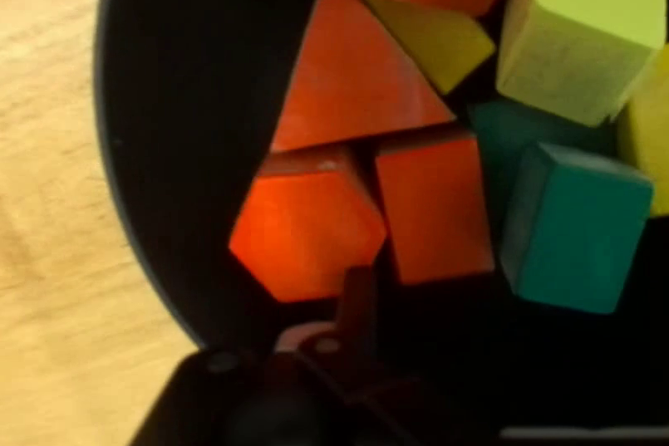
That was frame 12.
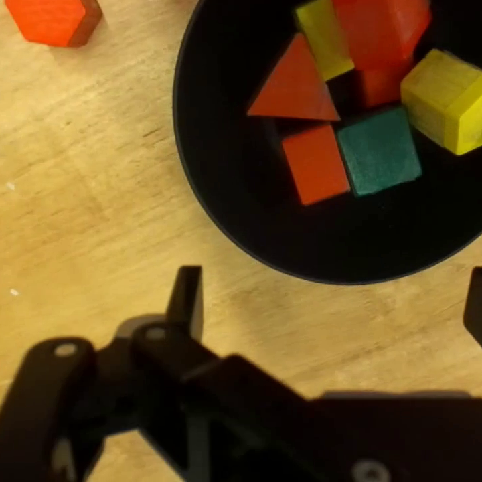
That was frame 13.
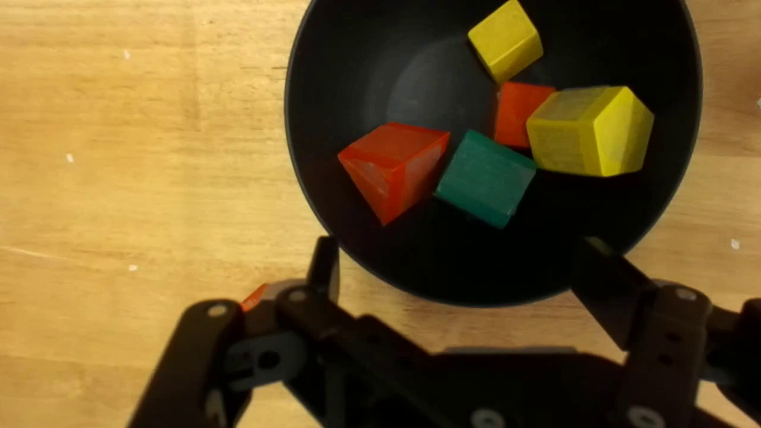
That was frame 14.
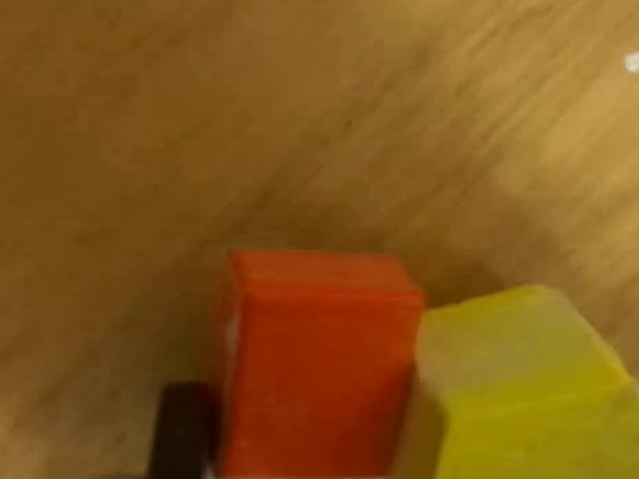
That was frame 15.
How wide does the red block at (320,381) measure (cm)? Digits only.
2.8
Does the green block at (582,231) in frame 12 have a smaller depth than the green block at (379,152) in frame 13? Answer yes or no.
Yes
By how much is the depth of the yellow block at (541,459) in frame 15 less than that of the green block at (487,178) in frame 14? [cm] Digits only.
8.4
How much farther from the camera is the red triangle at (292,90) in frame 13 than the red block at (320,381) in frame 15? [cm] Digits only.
9.0
